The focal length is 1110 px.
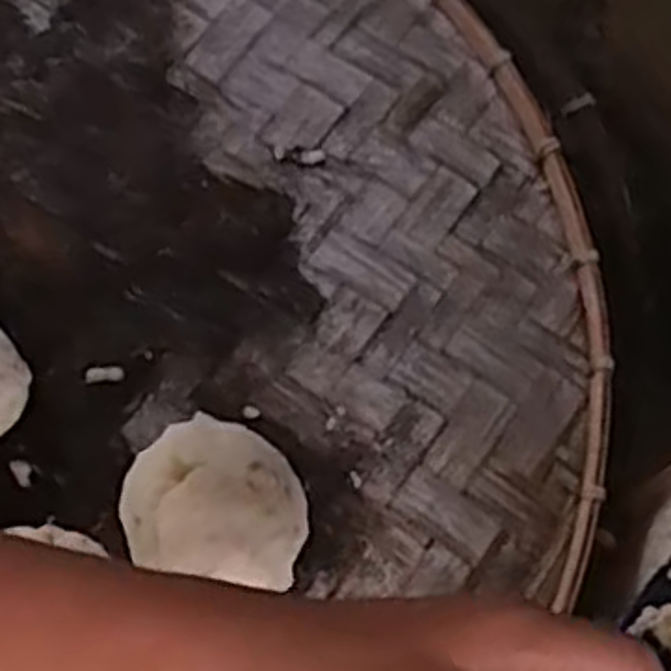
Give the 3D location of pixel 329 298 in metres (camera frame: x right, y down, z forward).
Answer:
(-0.003, -0.019, 0.570)

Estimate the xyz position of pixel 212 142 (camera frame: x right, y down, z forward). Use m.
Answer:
(-0.067, -0.105, 0.599)

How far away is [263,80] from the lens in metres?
0.618

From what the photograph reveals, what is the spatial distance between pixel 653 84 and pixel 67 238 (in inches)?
12.85

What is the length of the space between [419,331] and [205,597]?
0.890 feet

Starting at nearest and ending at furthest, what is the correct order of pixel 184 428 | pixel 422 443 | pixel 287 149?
pixel 184 428, pixel 422 443, pixel 287 149

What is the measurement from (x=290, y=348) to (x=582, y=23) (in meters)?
0.265

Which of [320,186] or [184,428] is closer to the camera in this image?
[184,428]

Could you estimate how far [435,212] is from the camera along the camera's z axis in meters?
0.593

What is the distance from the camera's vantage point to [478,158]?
2.011ft

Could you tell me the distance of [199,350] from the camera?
1.795 ft

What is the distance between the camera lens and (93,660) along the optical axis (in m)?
0.301

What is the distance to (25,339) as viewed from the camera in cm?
53.8

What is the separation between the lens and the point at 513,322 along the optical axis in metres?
0.574

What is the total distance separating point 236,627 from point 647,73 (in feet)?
1.404

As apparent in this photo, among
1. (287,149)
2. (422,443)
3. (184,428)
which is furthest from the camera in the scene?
(287,149)

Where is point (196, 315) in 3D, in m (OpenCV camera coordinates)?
(-0.071, -0.010, 0.555)

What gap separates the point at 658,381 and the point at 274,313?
9.12 inches

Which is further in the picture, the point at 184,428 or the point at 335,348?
the point at 335,348

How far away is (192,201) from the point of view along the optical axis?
581 millimetres

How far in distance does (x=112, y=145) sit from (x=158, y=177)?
0.033m

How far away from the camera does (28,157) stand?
23.10 inches

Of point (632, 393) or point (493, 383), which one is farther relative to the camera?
point (632, 393)
